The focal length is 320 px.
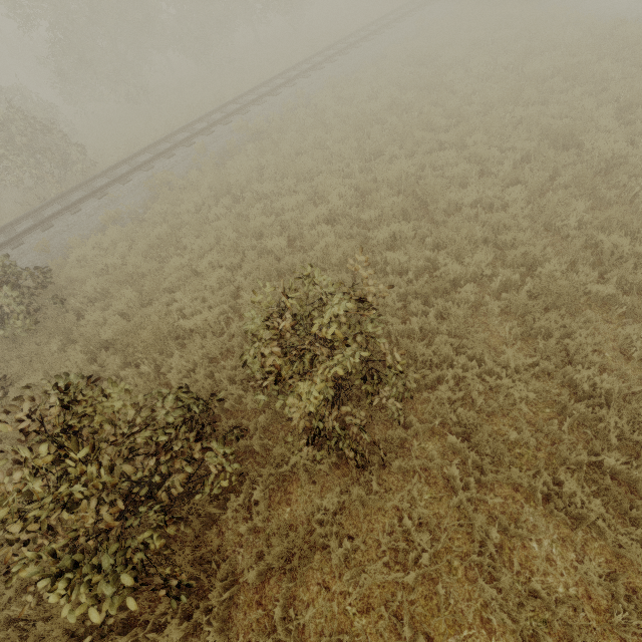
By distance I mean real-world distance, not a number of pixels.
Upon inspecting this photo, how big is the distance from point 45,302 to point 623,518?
472 inches

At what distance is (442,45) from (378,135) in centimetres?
900

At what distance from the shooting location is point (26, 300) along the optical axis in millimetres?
7656

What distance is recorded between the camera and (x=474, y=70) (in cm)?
1164

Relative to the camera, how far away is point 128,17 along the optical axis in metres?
16.8

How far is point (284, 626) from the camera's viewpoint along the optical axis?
3.54 meters

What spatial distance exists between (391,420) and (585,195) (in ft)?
20.0

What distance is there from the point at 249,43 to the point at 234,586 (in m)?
34.4

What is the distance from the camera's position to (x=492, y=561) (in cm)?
326

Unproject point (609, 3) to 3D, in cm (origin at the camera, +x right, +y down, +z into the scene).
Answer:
(1298, -1429, 1445)

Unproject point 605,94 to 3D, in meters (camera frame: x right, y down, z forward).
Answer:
(7.64, -6.08, 8.62)

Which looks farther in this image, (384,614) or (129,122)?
(129,122)

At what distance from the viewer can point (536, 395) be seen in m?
4.37

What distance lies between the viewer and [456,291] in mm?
6102

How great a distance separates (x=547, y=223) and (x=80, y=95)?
25886 mm

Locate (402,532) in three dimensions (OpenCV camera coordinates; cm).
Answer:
(98, 254, 387)

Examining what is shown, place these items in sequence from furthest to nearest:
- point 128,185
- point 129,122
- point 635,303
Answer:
1. point 129,122
2. point 128,185
3. point 635,303

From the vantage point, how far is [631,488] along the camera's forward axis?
3713 millimetres

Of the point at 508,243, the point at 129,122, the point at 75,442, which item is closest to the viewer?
the point at 75,442

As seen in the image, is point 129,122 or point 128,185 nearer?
point 128,185

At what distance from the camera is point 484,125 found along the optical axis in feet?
28.3

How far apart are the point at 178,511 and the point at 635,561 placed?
5.28 metres

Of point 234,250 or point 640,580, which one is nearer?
point 640,580
